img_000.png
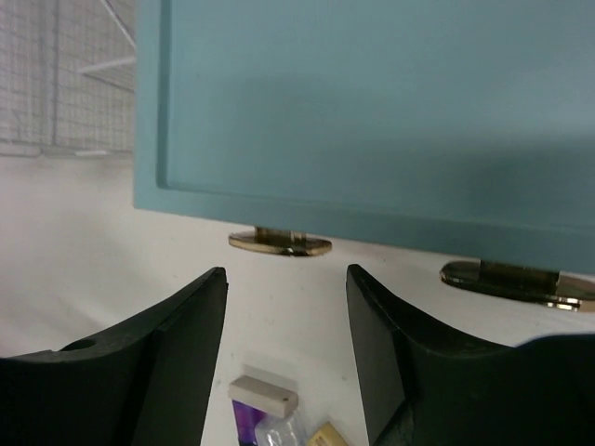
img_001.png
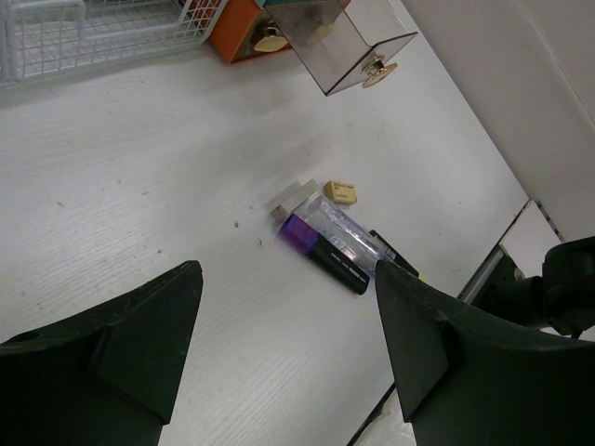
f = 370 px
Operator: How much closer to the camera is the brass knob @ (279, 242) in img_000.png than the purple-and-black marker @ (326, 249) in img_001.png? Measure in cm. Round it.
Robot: 21
